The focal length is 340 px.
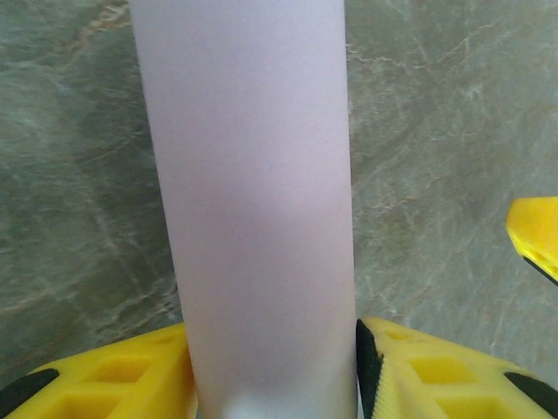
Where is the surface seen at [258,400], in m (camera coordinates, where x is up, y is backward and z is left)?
(-0.039, -0.069, 0.003)

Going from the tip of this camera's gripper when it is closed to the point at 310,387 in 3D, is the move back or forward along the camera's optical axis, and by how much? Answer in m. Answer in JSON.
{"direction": "back", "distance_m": 0.023}

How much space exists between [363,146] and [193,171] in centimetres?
11.1

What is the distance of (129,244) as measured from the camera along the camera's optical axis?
9.5cm

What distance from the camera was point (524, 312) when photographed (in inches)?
11.95

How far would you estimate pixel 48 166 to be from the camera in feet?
0.272

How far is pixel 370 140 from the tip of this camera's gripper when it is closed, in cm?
10.2

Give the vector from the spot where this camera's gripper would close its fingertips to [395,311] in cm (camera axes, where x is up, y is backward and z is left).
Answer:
(-1.8, -8.4, -6.1)

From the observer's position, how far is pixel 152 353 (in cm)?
7.2

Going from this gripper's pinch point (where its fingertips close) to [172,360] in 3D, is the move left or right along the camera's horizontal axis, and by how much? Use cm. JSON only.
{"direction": "left", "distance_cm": 2.3}

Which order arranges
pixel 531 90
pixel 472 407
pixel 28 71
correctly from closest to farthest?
1. pixel 472 407
2. pixel 28 71
3. pixel 531 90

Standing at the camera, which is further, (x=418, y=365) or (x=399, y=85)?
(x=399, y=85)

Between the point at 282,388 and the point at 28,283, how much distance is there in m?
0.065

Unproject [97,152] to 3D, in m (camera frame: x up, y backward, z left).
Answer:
(0.015, -0.089, 0.047)

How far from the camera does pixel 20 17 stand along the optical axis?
0.078 meters

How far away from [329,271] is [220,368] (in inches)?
1.17

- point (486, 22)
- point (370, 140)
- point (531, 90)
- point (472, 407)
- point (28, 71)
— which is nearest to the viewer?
point (472, 407)

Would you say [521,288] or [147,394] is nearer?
[147,394]

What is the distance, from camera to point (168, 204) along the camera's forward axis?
2.64 inches

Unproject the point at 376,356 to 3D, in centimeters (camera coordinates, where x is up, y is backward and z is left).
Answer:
(-3.2, -7.4, -2.2)

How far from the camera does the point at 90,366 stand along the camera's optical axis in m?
0.069

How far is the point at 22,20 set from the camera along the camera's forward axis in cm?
7.9

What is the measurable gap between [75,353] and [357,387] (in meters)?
0.073

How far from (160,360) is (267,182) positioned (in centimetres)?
4.4

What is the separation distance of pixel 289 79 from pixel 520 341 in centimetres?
35.0

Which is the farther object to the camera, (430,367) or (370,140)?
(370,140)

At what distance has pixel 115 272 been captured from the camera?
9.4 centimetres
